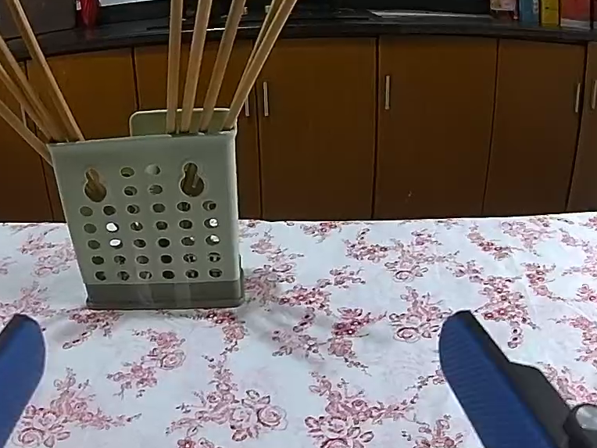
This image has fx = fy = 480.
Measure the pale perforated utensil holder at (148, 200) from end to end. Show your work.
Real span ~ 15.4 cm
Edges: (141, 111), (150, 307)
Apparent span = sqrt((150 - 141)**2 + (307 - 111)**2) = 196 px
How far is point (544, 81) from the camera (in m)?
1.38
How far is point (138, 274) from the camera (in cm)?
36.0
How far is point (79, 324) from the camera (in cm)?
35.3
